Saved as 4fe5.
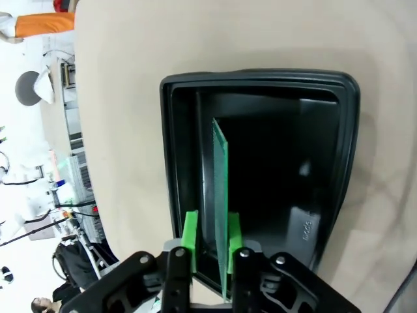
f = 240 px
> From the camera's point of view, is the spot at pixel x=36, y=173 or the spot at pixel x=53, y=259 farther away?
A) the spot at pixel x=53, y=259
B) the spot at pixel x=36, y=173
B
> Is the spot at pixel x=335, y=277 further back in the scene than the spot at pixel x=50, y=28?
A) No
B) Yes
A
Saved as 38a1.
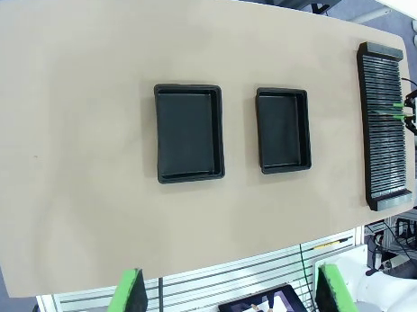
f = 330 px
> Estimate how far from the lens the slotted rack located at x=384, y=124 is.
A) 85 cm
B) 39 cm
A
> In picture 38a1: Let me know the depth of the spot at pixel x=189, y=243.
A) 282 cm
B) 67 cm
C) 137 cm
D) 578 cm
B
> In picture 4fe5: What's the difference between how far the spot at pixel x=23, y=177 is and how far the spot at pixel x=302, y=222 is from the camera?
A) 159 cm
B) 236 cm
A
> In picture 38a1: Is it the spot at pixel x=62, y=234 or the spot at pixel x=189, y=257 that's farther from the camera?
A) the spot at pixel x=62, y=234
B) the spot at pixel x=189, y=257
B
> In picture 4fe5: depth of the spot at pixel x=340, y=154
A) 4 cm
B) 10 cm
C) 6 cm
B
